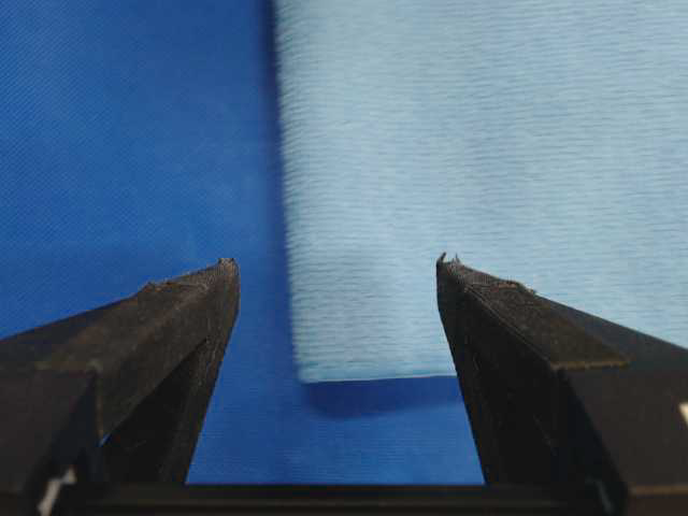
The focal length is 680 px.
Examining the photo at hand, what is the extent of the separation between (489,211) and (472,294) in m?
0.078

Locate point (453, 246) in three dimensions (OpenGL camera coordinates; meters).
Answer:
(0.037, 0.002, -0.209)

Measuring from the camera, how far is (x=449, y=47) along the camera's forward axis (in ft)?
0.696

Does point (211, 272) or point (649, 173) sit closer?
point (211, 272)

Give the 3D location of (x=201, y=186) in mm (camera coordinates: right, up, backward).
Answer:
(-42, 22, -221)

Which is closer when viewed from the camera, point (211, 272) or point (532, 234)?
point (211, 272)

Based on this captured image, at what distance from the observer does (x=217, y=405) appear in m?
0.224

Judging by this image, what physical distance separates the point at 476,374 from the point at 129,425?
0.228 feet

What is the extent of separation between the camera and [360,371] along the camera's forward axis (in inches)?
7.98

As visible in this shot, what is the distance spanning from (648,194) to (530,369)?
125 millimetres

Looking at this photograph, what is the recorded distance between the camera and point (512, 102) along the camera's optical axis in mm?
211

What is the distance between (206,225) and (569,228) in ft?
0.372

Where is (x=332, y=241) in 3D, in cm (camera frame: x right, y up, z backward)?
(0.0, 0.4, -20.9)

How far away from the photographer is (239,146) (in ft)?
0.729

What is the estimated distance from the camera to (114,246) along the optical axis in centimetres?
22.2

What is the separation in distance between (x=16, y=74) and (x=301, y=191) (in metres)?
0.106

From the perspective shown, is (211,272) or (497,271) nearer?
(211,272)

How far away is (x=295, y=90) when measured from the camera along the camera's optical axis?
0.703 feet

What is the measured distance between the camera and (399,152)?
0.212 m

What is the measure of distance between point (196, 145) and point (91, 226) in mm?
43

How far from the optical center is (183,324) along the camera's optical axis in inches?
5.03
